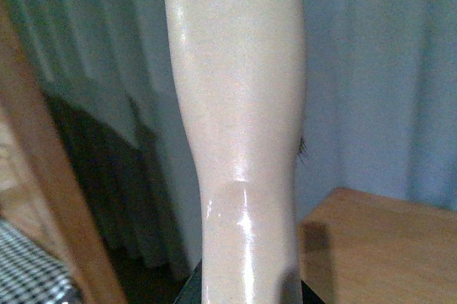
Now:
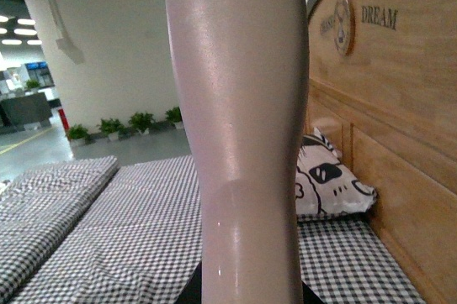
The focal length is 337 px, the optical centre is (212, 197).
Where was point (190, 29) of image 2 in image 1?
moved
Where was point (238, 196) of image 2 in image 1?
moved
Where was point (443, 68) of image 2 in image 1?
out of view
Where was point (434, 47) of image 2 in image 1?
out of view
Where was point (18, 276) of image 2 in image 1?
out of view
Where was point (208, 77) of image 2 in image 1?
moved
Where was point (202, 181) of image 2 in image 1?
moved
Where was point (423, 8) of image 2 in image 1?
out of view
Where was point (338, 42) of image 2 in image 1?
out of view
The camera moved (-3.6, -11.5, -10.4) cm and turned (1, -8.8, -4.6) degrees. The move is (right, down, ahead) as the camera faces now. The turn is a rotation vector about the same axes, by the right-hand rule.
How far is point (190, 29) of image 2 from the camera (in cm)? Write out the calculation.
In image 1: it moved, so can't triangulate
Depth by eye ≈ 8.6 cm
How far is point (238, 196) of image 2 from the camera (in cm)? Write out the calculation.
In image 1: it moved, so can't triangulate
Depth by eye ≈ 7.7 cm
